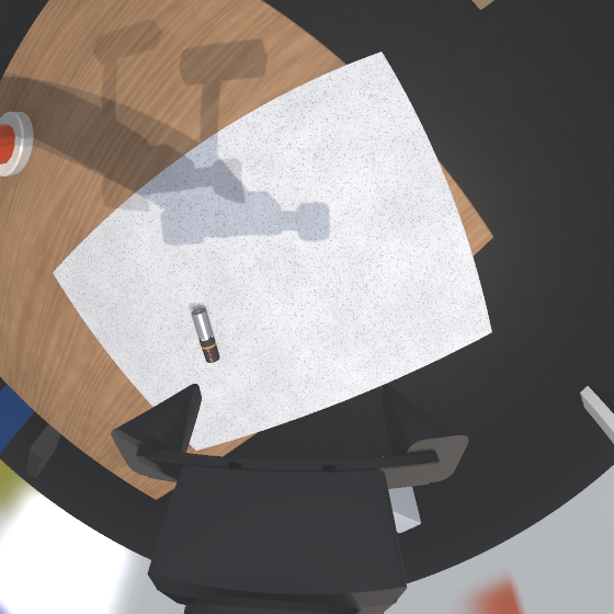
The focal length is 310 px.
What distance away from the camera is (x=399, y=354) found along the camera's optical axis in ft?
1.221

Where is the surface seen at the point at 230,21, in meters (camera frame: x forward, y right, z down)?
(0.217, -0.077, -0.288)

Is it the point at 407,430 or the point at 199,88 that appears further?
the point at 199,88

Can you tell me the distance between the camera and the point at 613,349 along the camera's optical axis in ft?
4.690

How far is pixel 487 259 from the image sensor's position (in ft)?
3.999

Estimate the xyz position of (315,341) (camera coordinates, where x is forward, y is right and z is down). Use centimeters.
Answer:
(36.5, 1.0, 4.0)

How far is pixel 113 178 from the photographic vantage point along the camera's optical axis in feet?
0.935

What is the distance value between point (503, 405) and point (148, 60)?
2103 mm

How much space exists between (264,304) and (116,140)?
25.5 centimetres

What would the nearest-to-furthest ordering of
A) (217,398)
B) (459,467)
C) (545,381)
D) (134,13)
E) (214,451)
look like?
(134,13)
(217,398)
(214,451)
(545,381)
(459,467)

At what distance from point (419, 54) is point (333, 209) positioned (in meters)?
1.122

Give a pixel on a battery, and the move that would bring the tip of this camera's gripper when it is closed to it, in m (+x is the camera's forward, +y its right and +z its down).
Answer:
[205, 334], offset (0.189, -0.107, -0.012)

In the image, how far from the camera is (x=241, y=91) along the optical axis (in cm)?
25.2

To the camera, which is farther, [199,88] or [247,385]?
[247,385]

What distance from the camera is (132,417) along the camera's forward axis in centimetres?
43.4

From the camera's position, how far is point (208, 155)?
0.915 feet

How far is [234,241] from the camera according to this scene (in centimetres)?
31.7

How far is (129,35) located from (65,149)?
0.155 m
